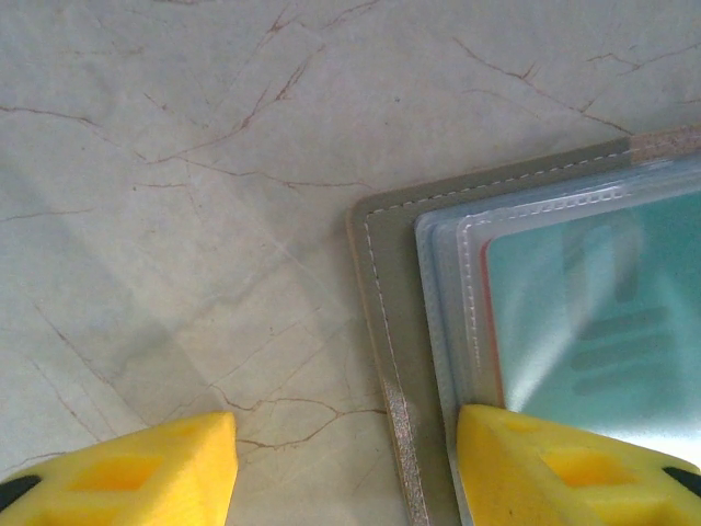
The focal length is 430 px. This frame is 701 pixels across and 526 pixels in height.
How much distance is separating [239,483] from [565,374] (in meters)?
0.077

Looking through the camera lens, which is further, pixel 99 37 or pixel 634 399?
pixel 634 399

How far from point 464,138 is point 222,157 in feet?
0.158

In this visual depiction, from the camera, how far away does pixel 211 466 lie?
0.076 meters

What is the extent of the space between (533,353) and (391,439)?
3.7cm

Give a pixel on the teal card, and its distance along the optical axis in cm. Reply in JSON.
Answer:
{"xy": [592, 318], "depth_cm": 9.3}

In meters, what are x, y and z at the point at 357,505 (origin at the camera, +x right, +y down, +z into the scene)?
(0.003, 0.056, 0.100)

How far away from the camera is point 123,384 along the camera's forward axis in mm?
89

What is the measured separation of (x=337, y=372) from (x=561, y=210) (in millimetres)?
57

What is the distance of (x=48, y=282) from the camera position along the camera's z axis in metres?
0.084

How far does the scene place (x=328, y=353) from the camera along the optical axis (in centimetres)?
9.2

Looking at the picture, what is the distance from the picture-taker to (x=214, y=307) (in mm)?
88

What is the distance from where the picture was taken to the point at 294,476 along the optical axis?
0.097m

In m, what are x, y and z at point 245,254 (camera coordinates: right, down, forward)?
(-0.020, -0.002, 0.087)

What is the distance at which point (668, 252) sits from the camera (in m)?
0.091

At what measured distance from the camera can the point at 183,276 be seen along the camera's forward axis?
0.086 m
